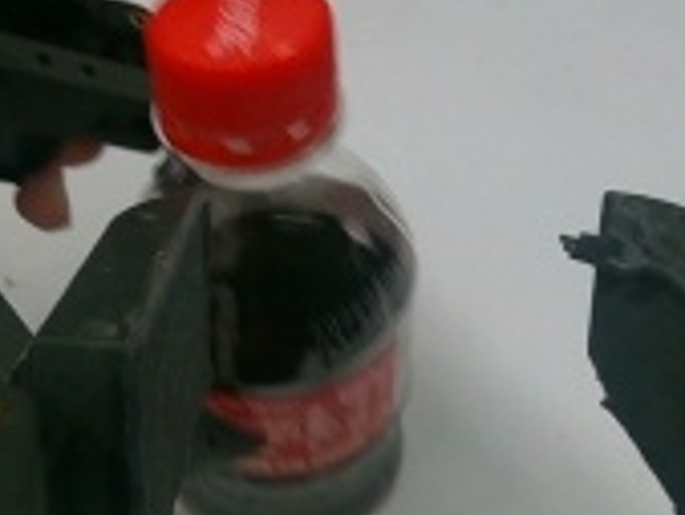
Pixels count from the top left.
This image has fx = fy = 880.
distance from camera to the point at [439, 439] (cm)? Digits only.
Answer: 28.6
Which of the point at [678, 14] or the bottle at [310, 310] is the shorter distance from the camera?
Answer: bottle at [310, 310]
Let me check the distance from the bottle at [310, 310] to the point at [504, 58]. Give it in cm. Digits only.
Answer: 28.3
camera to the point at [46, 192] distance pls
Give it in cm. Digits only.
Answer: 21.8
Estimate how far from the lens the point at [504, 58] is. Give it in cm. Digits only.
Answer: 41.0
